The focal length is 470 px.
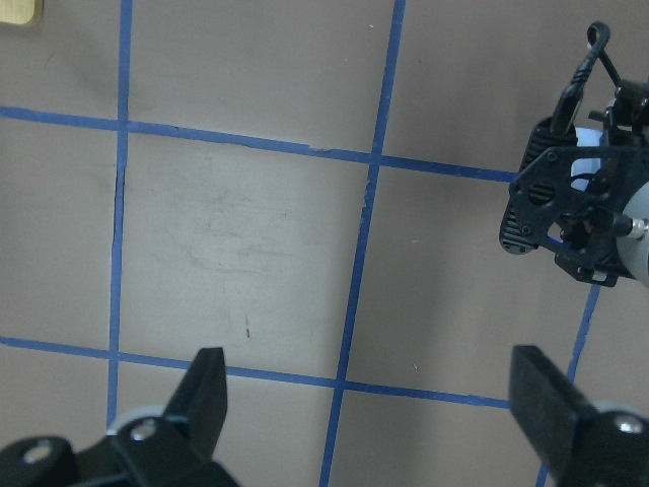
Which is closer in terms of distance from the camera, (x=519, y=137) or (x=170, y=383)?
(x=519, y=137)

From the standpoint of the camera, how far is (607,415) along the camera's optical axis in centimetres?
10.4

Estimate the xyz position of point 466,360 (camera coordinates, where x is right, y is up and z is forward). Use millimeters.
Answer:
(140, -124, 496)

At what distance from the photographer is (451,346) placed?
0.492 meters

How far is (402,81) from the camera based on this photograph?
1.422ft

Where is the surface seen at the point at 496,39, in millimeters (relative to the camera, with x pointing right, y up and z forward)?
(147, 182, 425)

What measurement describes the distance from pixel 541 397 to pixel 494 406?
1.399 feet

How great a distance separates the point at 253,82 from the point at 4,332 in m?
0.365

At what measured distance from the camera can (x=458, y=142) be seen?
44.5cm

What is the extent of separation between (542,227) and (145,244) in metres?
0.363

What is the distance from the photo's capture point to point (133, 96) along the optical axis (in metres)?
0.438

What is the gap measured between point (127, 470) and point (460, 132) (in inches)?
16.35

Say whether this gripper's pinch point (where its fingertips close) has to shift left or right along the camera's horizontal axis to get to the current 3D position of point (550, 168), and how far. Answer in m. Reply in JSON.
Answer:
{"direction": "right", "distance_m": 0.110}

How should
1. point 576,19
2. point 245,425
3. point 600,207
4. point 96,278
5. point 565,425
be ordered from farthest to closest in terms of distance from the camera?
1. point 245,425
2. point 96,278
3. point 576,19
4. point 600,207
5. point 565,425

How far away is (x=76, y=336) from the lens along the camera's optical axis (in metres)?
0.492

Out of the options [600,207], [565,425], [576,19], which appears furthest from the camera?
[576,19]

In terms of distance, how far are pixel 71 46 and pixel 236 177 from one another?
0.614 feet

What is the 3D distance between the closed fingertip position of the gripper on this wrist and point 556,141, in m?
0.207

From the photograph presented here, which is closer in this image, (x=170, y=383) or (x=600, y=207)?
(x=600, y=207)

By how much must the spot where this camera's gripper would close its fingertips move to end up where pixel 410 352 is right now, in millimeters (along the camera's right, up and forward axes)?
(69, -77, 335)

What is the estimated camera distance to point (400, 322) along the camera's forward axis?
1.597ft

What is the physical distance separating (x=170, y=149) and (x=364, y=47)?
0.203 meters

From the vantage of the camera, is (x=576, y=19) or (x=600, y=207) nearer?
(x=600, y=207)

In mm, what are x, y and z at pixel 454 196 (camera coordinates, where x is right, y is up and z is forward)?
(117, 44, 457)

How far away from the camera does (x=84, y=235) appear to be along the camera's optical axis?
0.468 meters

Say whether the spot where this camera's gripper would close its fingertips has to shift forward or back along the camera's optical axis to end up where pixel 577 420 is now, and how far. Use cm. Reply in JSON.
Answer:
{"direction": "back", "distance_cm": 5.3}

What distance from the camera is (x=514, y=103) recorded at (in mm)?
437
